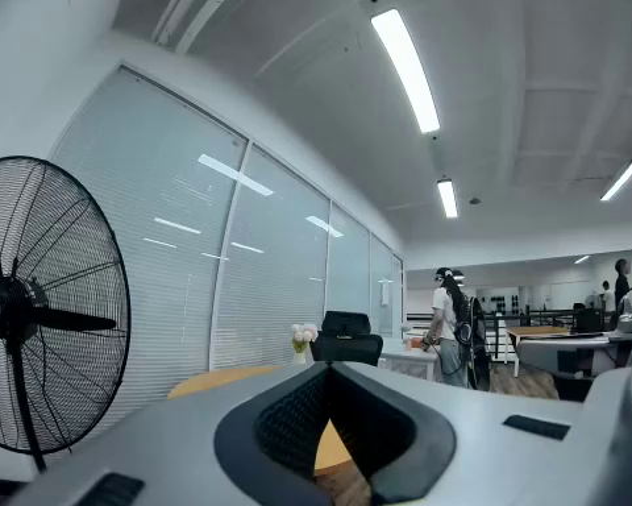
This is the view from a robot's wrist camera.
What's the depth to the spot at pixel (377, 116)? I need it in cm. approximately 233.7 centimeters
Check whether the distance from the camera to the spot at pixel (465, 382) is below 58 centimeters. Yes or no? no
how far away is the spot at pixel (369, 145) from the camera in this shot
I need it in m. approximately 2.836 meters
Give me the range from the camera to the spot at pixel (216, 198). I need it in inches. approximately 48.6 inches
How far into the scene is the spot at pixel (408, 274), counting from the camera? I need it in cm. approximately 488.4 centimeters
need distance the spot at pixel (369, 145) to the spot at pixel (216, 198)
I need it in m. approximately 2.537 meters
